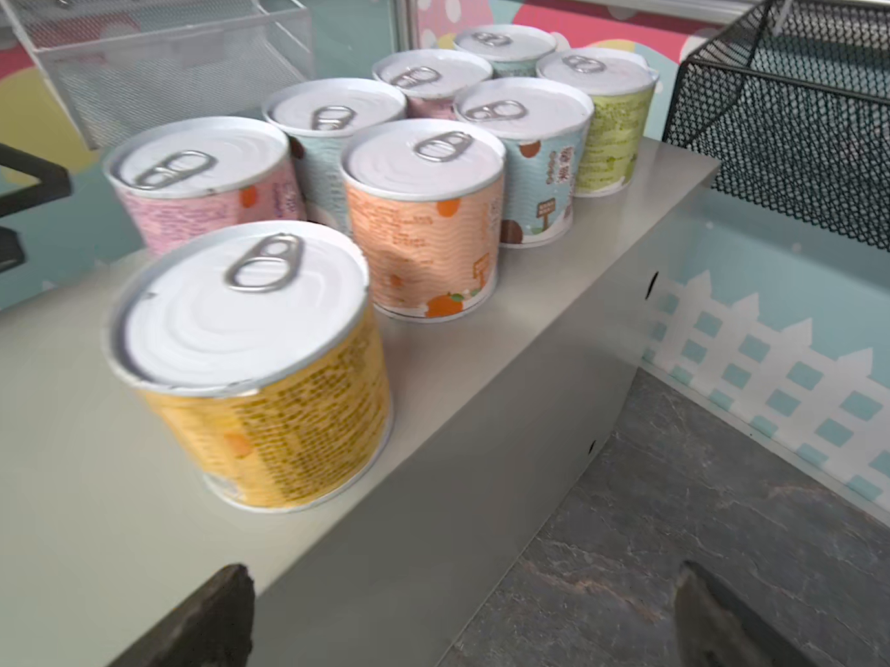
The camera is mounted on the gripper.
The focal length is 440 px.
Tell the distance of the fingers tips to the pink-labelled can at (198, 176). [cm]
=> Approximately 18.4 centimeters
Tell the distance of the fingers tips to the orange-labelled cylindrical tin can at (422, 168). [cm]
=> Approximately 15.7 centimeters
Tell the distance of the fingers tips to the yellow-orange can at (241, 340). [cm]
=> Approximately 8.3 centimeters
